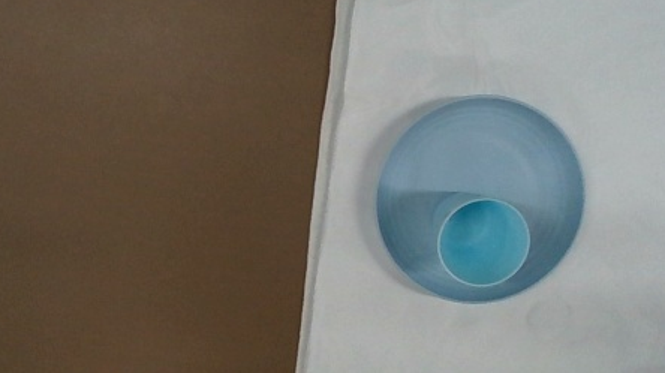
Q: Does the blue plate at column 492, row 147 measure more than 9 centimetres in width? Format: JSON
A: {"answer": true}
Q: Would moving the blue plate at column 492, row 147 left or right bring it to the horizontal centre of the image? Format: JSON
A: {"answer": "left"}
